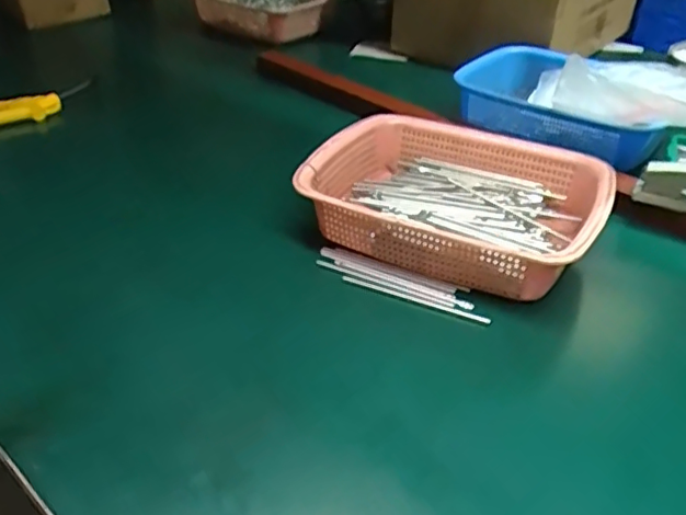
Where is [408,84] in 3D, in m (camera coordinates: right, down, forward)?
(0.127, -0.335, 1.237)

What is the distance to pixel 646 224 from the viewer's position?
721 mm

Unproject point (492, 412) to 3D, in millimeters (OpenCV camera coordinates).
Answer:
(116, 120, 495)

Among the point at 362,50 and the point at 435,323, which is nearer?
the point at 435,323

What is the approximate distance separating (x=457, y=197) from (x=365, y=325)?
0.22 metres

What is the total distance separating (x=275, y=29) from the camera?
1218 mm

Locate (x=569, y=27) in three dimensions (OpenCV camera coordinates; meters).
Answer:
(0.376, -0.381, 1.059)

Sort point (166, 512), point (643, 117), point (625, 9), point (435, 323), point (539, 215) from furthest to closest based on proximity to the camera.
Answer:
point (625, 9), point (643, 117), point (539, 215), point (435, 323), point (166, 512)

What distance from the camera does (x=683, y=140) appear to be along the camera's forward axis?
78.8 cm

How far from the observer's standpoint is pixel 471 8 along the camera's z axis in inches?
42.39

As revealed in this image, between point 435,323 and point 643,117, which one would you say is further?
point 643,117

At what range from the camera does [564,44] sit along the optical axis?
108.1cm

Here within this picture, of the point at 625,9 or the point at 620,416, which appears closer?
the point at 620,416

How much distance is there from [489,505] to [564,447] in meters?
0.08

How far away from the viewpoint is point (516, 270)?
0.57m

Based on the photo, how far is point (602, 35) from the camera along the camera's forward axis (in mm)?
1199

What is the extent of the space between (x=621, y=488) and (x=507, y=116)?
23.02 inches

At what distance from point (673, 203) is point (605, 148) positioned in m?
0.15

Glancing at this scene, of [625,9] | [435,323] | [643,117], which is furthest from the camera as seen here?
[625,9]

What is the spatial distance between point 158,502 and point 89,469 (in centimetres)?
6.4

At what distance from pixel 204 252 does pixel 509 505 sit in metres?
0.84

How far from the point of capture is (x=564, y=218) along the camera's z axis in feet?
2.34

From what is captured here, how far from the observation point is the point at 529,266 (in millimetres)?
571
